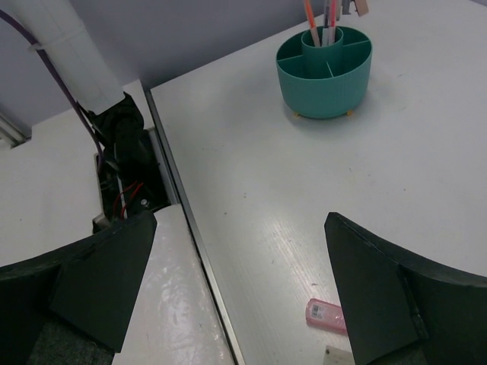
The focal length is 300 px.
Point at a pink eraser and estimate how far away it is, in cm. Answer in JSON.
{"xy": [323, 315], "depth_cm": 32.4}
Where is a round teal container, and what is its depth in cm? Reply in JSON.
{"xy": [323, 80], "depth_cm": 42.9}
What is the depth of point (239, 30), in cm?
72.8
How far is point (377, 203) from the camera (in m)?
0.40
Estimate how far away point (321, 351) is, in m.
0.31
